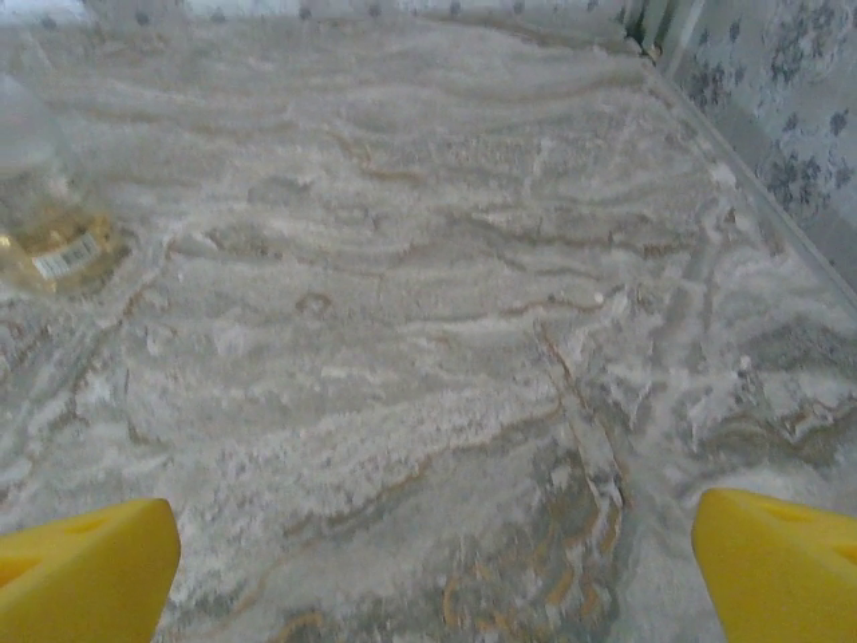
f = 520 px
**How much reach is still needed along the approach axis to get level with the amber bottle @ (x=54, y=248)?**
12.9 cm

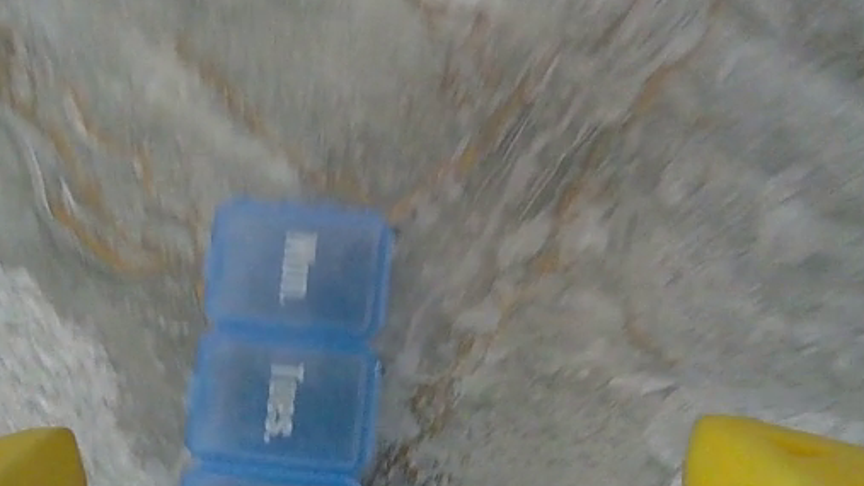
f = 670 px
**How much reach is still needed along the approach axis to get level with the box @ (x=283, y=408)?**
4.0 cm

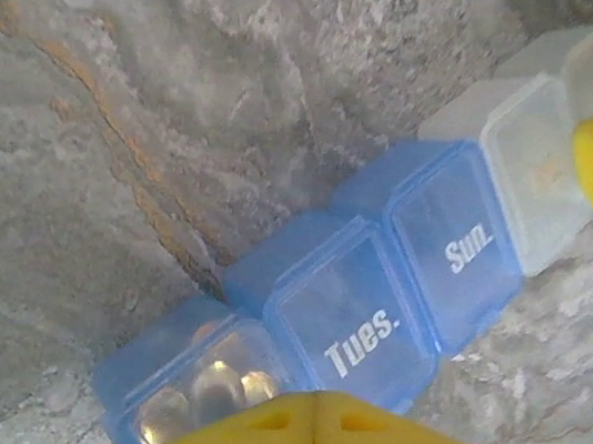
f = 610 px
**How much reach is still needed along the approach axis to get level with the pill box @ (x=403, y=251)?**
3.0 cm

